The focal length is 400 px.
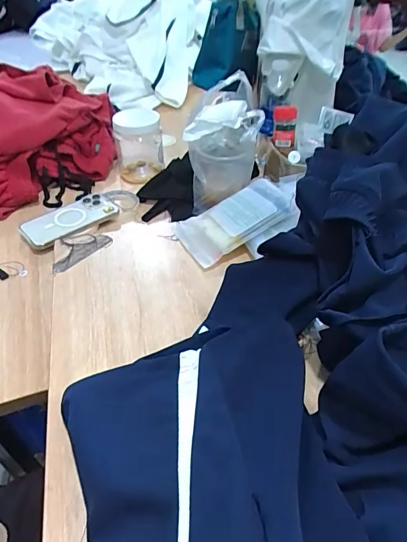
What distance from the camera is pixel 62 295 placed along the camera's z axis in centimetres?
52.9

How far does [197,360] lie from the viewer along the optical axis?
1.439 feet

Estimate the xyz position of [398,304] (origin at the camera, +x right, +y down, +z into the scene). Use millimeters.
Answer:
(178, 31, 363)

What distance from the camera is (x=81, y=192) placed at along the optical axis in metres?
0.783

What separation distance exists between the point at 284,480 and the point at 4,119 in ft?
2.389

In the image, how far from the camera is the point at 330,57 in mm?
778

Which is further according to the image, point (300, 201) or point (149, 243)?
point (149, 243)

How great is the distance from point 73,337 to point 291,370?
258mm

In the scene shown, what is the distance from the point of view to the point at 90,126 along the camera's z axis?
81.2 centimetres

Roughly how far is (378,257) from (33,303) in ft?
1.543

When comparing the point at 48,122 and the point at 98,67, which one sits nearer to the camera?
the point at 48,122

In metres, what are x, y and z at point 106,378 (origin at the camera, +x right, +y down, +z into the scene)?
(-0.102, 0.112, 0.417)

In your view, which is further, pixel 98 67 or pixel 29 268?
pixel 98 67

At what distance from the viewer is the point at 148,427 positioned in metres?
0.382

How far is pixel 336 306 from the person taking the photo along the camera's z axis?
0.389m

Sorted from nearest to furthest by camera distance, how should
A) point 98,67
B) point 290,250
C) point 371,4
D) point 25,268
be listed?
point 290,250
point 25,268
point 371,4
point 98,67

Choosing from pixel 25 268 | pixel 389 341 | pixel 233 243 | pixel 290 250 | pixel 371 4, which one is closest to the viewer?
pixel 389 341

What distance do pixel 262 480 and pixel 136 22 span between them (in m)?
1.273

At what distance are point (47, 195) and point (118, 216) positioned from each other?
16.7 centimetres

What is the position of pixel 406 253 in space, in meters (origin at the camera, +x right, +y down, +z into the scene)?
(0.192, -0.017, 0.375)

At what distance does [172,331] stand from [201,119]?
334mm

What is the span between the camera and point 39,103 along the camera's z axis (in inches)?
29.65

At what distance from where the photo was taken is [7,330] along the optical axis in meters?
0.546
